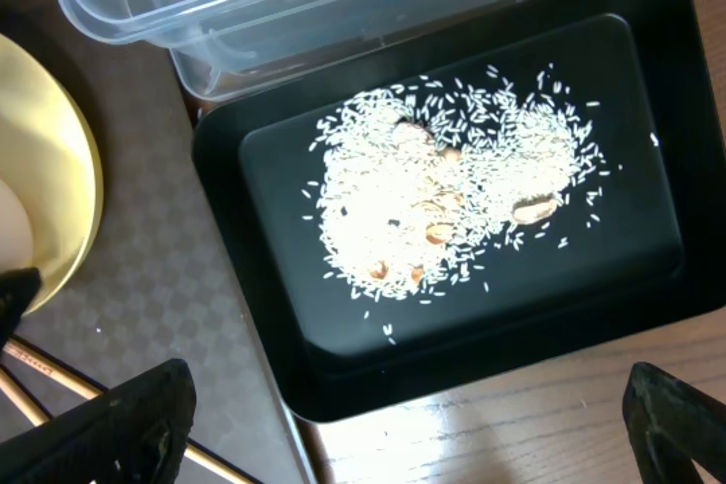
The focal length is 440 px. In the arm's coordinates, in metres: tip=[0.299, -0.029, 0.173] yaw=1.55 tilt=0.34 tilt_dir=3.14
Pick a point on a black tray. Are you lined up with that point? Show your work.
Black tray: pixel (705, 269)
Spot straight below the gripper: (406, 268)
Offset right in the image ≈ 0.180 m
Offset up in the image ≈ 0.003 m
Image right, in the arm's axes = (cos(yaw), sin(yaw)) = (cos(1.55), sin(1.55)) = (0.021, 1.000)
Image up, in the arm's axes = (-sin(yaw), cos(yaw)) = (-1.000, 0.021)
Move = offset right * image right + offset up * image up = 0.180 * (0.021, 1.000) + 0.003 * (-1.000, 0.021) = (0.001, 0.180) m
Goal = tip + move = (0.299, -0.029) + (0.001, 0.180) = (0.300, 0.151) m
Distance to move = sqrt(0.001^2 + 0.180^2) = 0.180 m
Lined up (within 0.02 m)? 0.180 >= 0.02, so no
